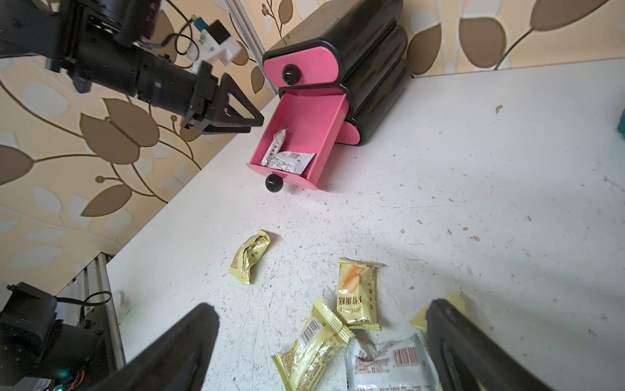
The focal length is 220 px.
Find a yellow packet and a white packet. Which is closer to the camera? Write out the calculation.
Yellow packet: pixel (250, 251), depth ≈ 34.1 cm
White packet: pixel (398, 365), depth ≈ 19.2 cm
Comparison: 19.2 < 34.1
Closer to the camera: white packet
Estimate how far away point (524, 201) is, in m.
0.245
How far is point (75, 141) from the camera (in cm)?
51.0
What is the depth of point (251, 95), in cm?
79.8
